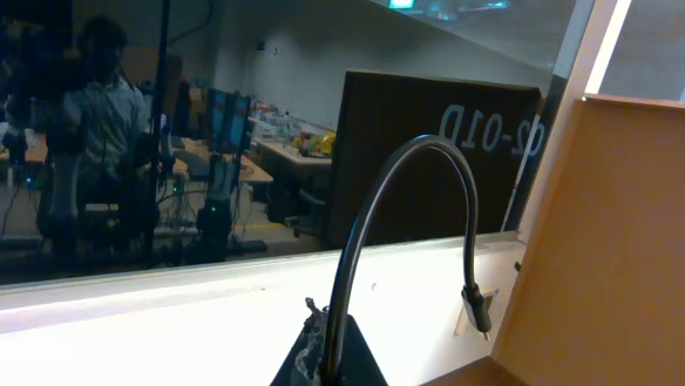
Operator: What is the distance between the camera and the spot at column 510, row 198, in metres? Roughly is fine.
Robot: about 1.00 metres
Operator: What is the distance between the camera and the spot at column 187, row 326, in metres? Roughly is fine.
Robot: about 0.54 metres
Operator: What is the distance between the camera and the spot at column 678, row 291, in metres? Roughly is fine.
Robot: about 0.78 metres
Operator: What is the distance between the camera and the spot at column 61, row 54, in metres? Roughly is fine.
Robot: about 0.42 metres
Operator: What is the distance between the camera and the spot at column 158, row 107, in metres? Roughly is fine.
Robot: about 0.48 metres
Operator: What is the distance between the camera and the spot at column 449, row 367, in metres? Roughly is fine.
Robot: about 1.04 metres
